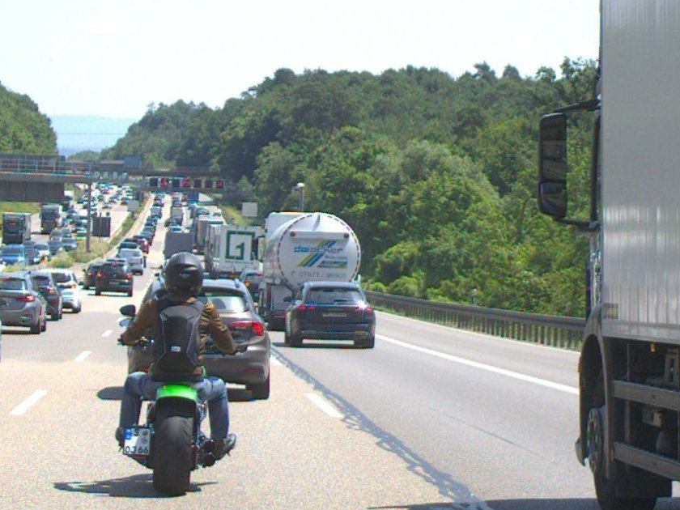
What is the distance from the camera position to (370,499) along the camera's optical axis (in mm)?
19149

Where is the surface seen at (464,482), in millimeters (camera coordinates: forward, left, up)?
(20645, -924, -1680)

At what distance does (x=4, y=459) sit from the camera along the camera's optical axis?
22.8 meters

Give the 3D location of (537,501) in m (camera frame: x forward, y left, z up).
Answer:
(19.14, -1.36, -1.69)

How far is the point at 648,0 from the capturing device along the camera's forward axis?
53.0 ft

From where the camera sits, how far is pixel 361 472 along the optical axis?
21767mm

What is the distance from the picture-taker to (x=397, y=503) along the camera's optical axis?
1886 cm

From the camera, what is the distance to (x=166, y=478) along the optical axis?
18.2 meters

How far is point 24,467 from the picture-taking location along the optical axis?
21.8 meters

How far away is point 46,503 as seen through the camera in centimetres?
1835

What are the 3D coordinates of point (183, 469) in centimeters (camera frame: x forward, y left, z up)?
(1816, 103, -140)

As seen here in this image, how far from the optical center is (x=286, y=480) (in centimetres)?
2083
